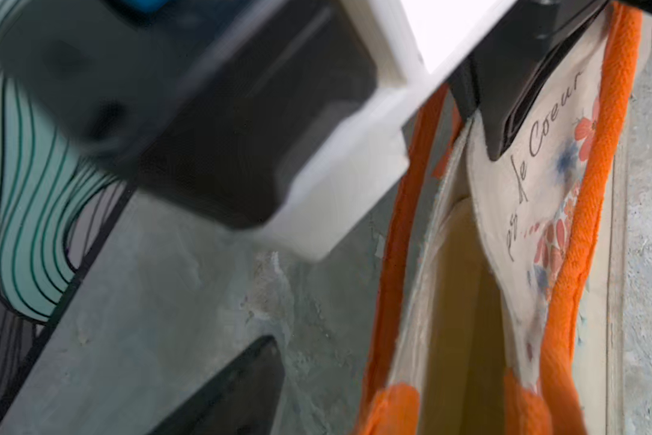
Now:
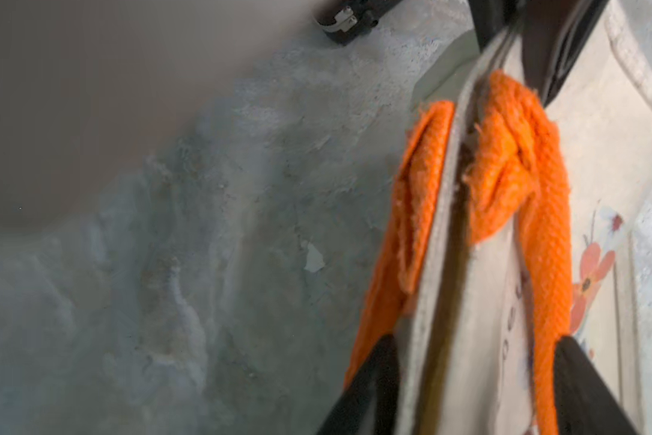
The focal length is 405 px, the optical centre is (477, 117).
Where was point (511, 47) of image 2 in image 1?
moved
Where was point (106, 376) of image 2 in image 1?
[219, 323]
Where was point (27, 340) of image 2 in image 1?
[164, 289]
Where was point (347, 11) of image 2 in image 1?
hidden
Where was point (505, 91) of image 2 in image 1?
moved
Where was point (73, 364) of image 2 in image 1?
[195, 311]
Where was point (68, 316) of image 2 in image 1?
[195, 273]
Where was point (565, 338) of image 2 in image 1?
moved
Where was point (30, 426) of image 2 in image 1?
[161, 354]
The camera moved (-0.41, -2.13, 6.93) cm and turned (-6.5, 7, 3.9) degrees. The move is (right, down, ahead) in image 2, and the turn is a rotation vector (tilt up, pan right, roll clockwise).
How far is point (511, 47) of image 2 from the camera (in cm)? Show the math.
Same point in image 1: it moved, so can't triangulate
Estimated depth: about 10.1 cm
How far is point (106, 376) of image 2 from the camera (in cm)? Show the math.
Same point in image 1: (219, 323)
Lens distortion: small, but non-square pixels can throw off triangulation
Estimated depth: about 29.0 cm
